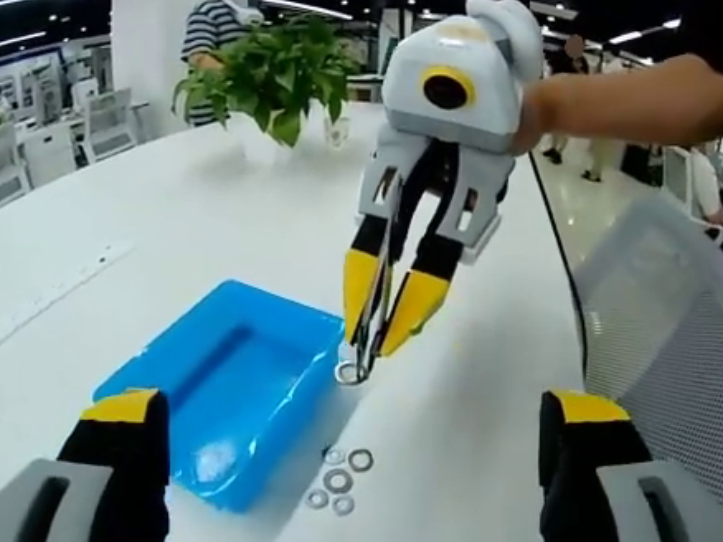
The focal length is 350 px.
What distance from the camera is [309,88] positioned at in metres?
0.62

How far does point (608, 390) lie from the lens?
0.973ft

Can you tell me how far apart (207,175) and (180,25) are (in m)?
2.82

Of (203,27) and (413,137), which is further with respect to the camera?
(203,27)

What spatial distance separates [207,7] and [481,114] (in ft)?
5.20

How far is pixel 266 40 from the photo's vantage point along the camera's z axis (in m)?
0.60

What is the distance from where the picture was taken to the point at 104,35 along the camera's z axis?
3046 millimetres

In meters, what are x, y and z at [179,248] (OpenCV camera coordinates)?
(-0.251, -0.027, 0.434)

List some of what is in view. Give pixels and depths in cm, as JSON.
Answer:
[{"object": "shallow blue plastic container", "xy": [288, 420], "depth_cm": 21.1}]

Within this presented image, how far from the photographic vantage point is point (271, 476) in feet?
0.67

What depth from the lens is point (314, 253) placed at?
445mm

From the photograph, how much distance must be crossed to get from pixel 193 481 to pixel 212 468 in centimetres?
1.7

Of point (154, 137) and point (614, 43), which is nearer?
point (154, 137)

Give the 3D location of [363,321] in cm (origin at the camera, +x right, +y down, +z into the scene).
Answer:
(0.1, 2.6, 17.6)

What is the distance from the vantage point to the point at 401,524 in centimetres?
18.0

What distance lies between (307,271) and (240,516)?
286 millimetres

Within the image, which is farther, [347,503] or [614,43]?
[614,43]

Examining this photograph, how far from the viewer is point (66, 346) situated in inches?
10.25
